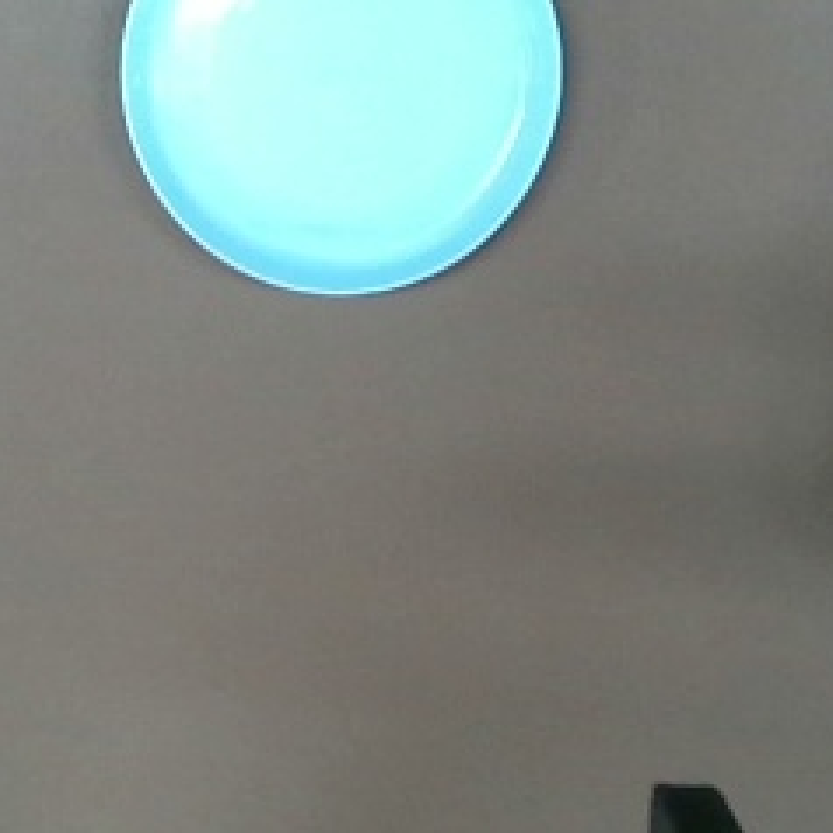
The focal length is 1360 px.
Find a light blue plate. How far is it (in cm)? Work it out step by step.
Position in the image: (341, 61)
Edge pixels: (124, 70), (561, 70)
Size in pixels = 561 − 124 = 437 px
True size ≈ 18.5 cm
Distance = focal length × true size ÷ size in pixels = 1360 × 18.5 ÷ 437 = 57.6 cm
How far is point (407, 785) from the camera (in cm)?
64.9
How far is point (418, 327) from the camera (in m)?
0.61
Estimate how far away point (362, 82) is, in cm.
57.9
